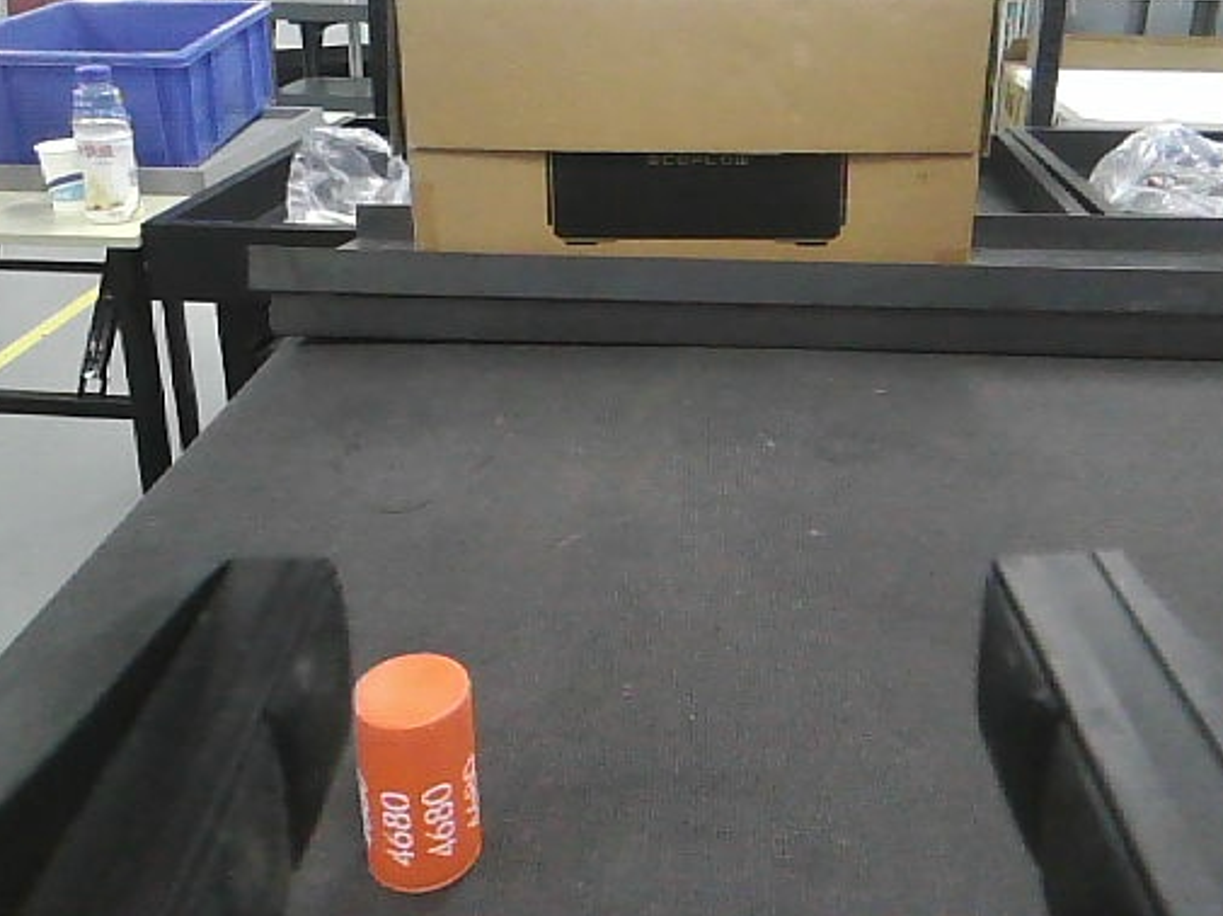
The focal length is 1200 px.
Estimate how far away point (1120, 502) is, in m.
0.768
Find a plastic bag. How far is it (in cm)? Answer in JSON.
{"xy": [1170, 170], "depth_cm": 170.2}
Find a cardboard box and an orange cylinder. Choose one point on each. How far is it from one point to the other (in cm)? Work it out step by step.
Cardboard box: pixel (577, 90), depth ~ 94.3 cm
Orange cylinder: pixel (412, 696), depth ~ 46.2 cm
Gap across the image ~ 31.3 cm
Depth gap = 94.3 - 46.2 = 48.1 cm
Total distance = sqrt(gap across the image**2 + depth gap**2) = sqrt(31.3**2 + 48.1**2) = 57.4 cm
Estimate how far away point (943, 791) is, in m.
0.529
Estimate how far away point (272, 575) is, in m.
0.103
